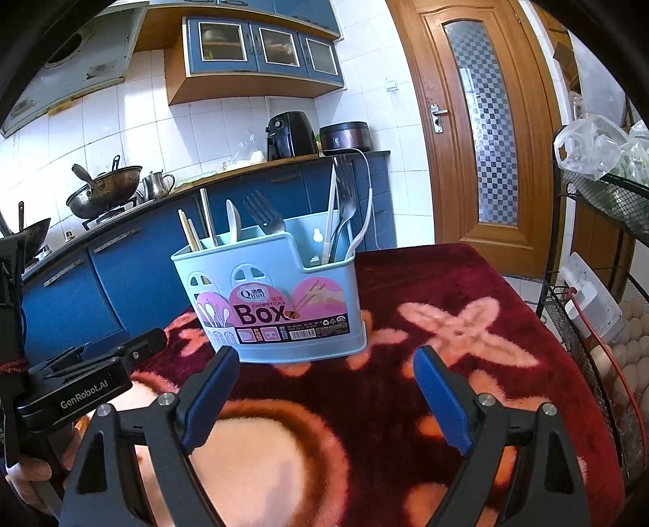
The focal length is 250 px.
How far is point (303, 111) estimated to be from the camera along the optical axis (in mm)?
1477

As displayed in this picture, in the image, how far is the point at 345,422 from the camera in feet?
0.568

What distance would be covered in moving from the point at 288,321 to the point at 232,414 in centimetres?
10.7

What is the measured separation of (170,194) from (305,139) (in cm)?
81.7

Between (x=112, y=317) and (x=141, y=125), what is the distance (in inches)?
36.84

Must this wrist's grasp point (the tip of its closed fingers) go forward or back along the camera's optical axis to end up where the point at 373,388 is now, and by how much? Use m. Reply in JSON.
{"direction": "forward", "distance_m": 0.073}

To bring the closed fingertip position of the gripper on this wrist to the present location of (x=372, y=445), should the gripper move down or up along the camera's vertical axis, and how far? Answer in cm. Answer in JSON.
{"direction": "down", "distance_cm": 8.2}

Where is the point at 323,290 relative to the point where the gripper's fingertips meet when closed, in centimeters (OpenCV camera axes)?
(-0.3, -2.9, 9.8)

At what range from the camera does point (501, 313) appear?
24.9 centimetres

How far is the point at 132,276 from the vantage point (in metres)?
0.552

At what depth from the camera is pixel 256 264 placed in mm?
216

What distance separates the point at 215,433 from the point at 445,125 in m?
1.569

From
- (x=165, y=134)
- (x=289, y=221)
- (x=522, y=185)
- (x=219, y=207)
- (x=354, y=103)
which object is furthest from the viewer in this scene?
(x=354, y=103)

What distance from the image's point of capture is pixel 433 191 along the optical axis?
1340 mm

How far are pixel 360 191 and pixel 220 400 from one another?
1.335m

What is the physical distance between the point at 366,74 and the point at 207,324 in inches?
68.65

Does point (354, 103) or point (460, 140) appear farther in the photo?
point (354, 103)

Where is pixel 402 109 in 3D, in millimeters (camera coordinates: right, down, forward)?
(477, -1059, 1209)

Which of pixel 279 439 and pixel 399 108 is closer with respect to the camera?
pixel 279 439

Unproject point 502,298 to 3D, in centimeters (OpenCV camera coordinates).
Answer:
(23.8, 2.3, 27.3)

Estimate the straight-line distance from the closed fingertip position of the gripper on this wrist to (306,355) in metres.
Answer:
0.138

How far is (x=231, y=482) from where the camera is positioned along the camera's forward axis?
5.10 inches

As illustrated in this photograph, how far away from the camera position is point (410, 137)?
4.207 feet

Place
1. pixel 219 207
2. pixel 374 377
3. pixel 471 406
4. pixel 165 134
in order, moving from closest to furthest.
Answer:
pixel 471 406, pixel 374 377, pixel 219 207, pixel 165 134

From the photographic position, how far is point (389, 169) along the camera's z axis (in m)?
1.486

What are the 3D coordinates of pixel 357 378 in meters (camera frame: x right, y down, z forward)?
(0.030, 0.091, 0.218)

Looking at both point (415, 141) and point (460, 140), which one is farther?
point (415, 141)
